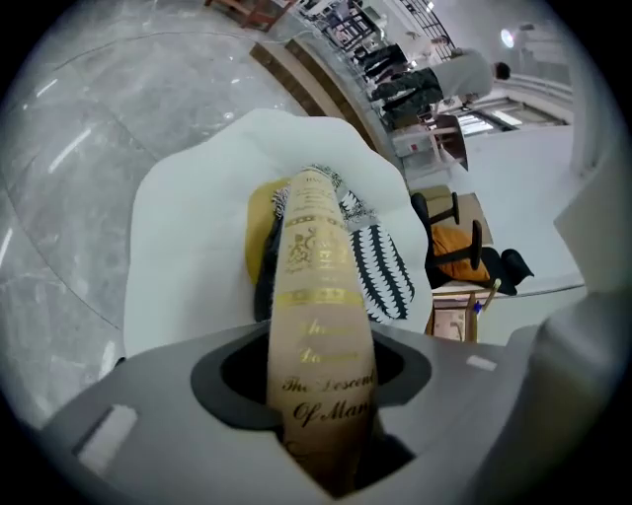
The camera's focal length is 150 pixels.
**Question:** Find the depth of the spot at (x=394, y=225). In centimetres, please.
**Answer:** 46 centimetres

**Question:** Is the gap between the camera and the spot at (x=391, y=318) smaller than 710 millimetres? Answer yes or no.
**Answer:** Yes

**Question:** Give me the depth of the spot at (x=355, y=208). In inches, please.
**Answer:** 16 inches

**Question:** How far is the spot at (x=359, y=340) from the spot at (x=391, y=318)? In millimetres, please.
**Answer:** 414 millimetres

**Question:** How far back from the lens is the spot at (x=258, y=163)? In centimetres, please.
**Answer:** 26 centimetres

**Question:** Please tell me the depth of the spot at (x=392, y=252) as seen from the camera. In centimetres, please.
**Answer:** 44 centimetres

